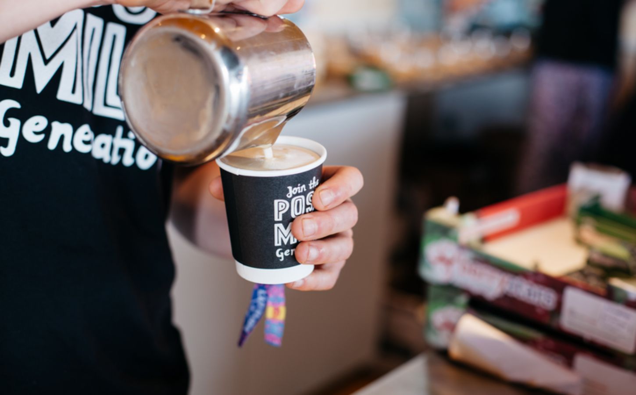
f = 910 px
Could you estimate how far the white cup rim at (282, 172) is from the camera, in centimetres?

Depth: 66 centimetres.

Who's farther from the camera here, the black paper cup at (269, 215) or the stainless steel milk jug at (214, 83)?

The farther one is the black paper cup.

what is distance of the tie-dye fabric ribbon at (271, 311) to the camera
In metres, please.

I'd say 0.76 metres.

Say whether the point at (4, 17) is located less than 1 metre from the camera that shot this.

Yes.

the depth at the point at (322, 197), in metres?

Estimated at 0.69 metres.

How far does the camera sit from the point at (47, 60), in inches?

29 inches.

